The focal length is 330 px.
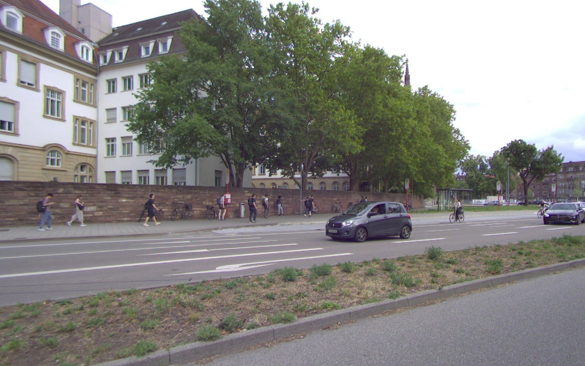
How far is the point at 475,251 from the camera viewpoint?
8080 millimetres

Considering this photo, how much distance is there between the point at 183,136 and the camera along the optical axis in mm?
21957

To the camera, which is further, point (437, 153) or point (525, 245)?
point (437, 153)

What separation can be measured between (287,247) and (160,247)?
3.91m

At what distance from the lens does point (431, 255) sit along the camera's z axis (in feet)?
24.0

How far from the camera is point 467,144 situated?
54.6 m

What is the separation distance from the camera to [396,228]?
13.2 m

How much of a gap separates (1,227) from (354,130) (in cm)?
2171

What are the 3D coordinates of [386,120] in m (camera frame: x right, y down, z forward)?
(7.55, -4.80, 26.64)

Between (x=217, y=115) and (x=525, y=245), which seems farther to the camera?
(x=217, y=115)

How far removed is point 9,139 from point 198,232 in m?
25.2

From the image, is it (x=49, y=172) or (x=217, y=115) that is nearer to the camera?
(x=217, y=115)

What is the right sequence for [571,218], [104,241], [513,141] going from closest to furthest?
[104,241] → [571,218] → [513,141]

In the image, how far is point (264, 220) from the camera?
70.1ft

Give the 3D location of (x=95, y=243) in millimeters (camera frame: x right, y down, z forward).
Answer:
(-6533, 1942, 11024)

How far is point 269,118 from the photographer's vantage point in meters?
21.0

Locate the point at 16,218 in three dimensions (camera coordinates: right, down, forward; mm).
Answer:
(-14028, 1745, 16954)

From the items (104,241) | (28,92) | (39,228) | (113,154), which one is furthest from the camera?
(113,154)

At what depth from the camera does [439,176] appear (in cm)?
5224

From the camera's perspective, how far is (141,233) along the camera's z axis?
49.2 feet

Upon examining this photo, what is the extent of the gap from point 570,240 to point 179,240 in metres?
12.5

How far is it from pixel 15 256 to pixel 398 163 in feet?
107

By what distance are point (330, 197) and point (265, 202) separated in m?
10.4
